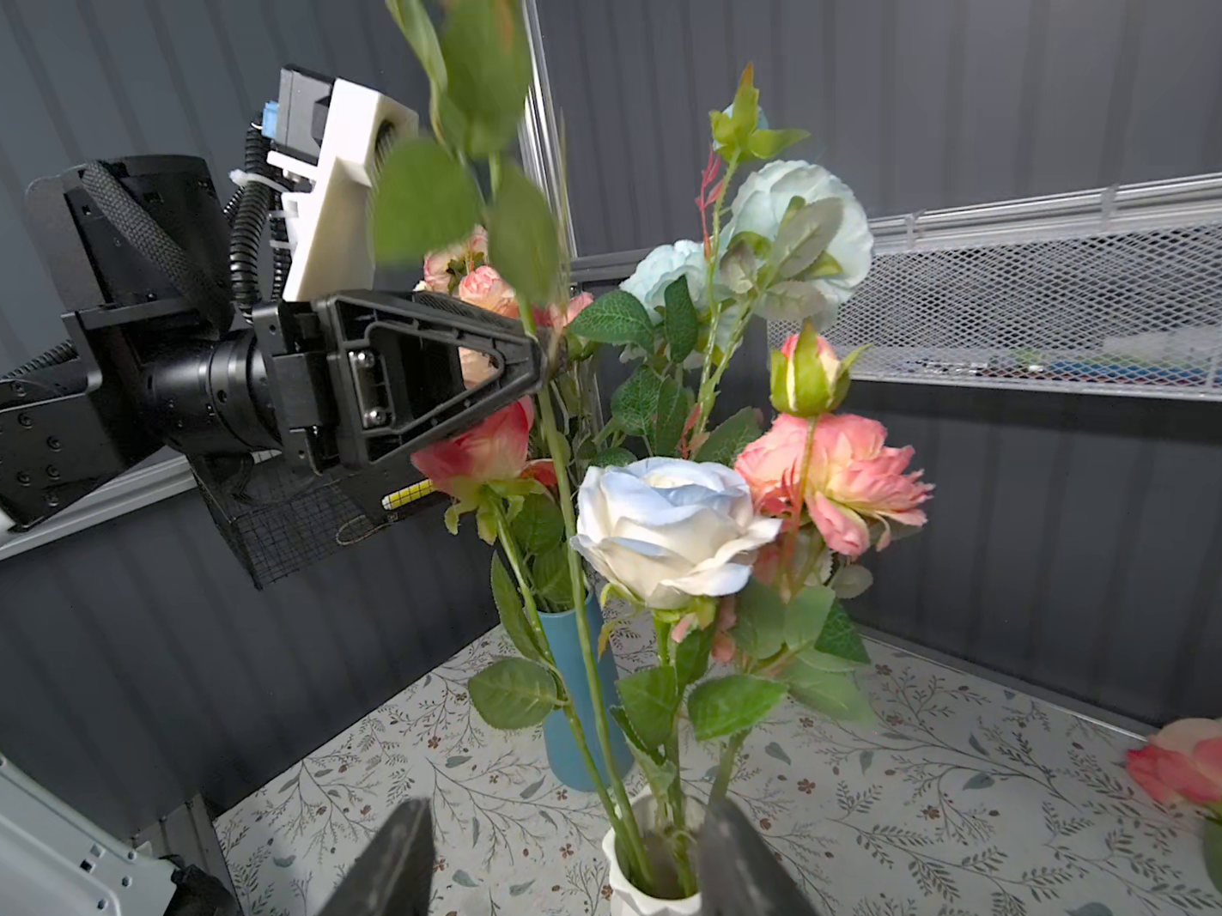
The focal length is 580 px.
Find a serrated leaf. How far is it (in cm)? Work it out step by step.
Position in the image: (514, 688)
Edges: (469, 693), (558, 693)
Size in pixels = 558 − 469 = 89 px
Physical size ≈ 4.4 cm
Depth = focal length × physical size ÷ size in pixels = 580 × 4.4 ÷ 89 = 28.7 cm
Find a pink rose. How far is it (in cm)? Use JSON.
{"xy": [1195, 760], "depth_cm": 48.5}
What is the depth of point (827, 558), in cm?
25.2
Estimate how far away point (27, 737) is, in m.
0.619
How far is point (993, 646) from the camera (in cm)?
67.7
